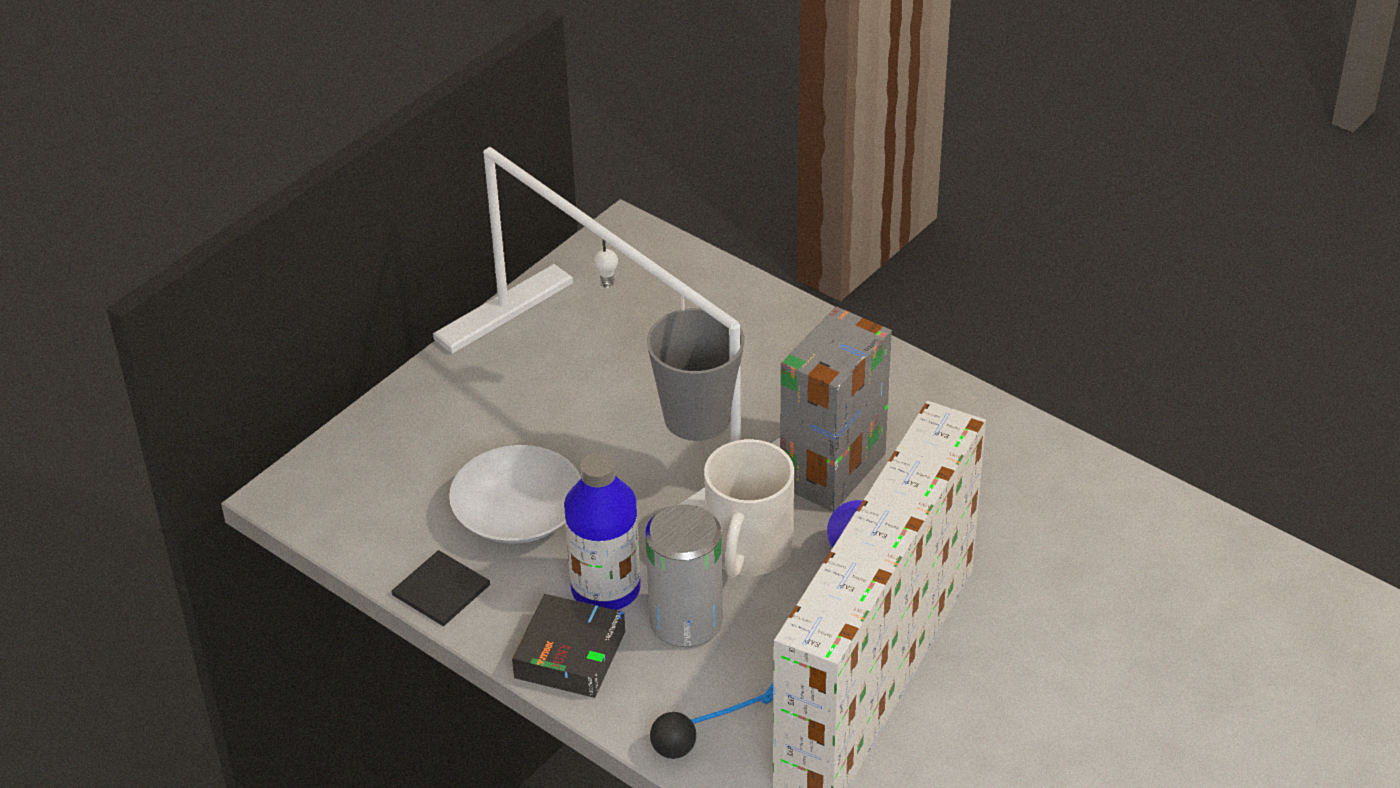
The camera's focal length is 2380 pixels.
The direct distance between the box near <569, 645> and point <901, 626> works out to 0.30 meters.
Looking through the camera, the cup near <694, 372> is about 2.11 meters away.
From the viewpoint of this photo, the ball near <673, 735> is 2.00 meters away.
